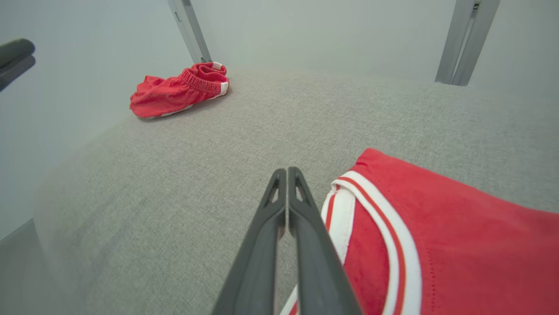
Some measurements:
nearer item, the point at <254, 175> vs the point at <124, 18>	point at <254, 175>
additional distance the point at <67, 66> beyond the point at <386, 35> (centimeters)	8.4
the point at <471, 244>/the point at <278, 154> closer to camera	point at <471, 244>
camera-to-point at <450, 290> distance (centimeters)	10.4
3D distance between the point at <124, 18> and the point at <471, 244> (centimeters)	103.6
